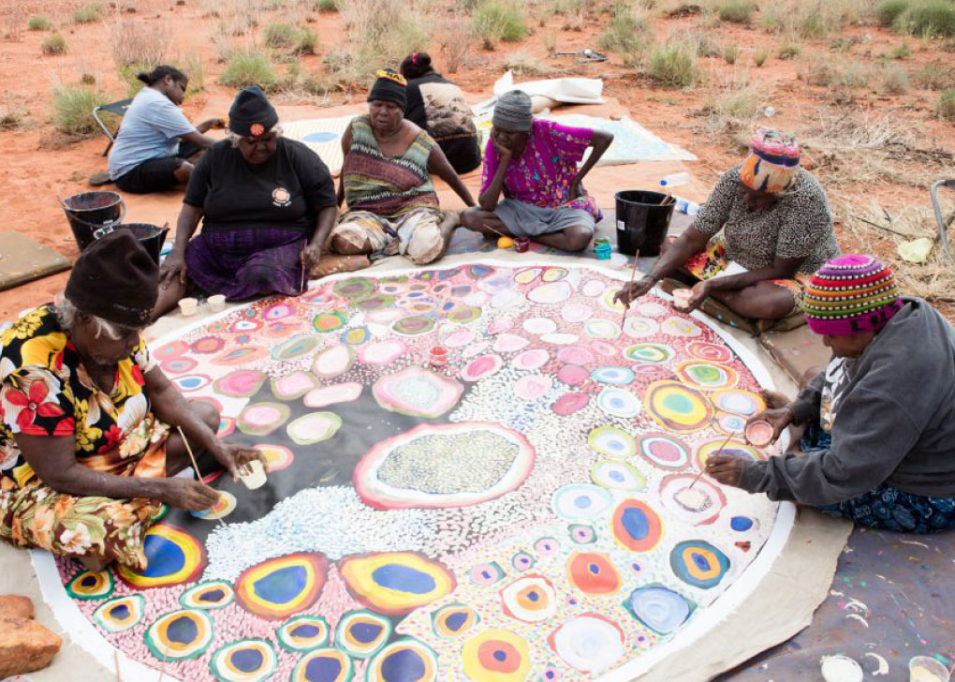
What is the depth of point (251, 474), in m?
2.576
